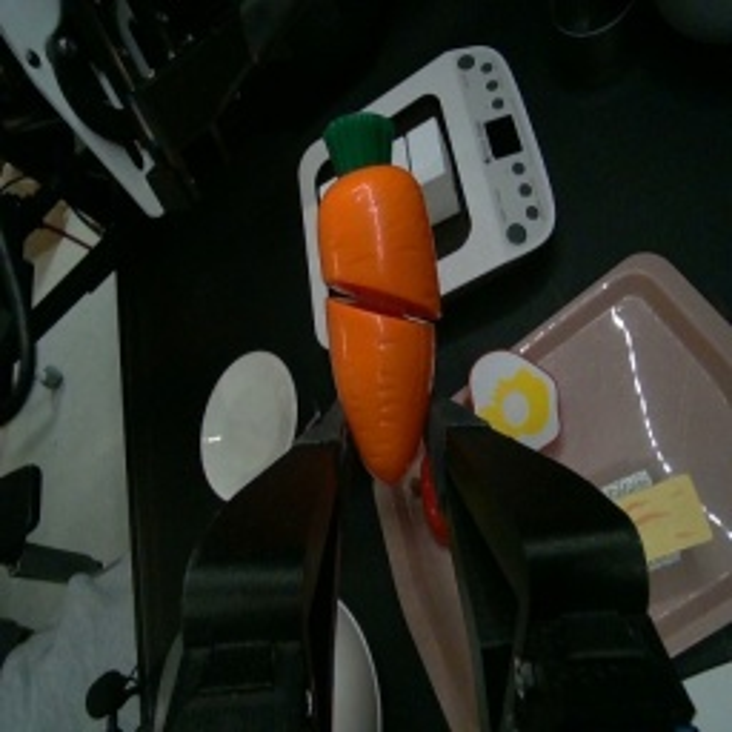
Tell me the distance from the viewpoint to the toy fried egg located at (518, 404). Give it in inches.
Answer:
That's 10 inches.
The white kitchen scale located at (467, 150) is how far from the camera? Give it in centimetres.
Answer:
I'd estimate 31 centimetres.
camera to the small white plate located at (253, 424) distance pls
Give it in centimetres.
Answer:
38 centimetres or so.
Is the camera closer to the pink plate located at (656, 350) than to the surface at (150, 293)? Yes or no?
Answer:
yes
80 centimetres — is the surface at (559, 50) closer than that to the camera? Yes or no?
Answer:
yes
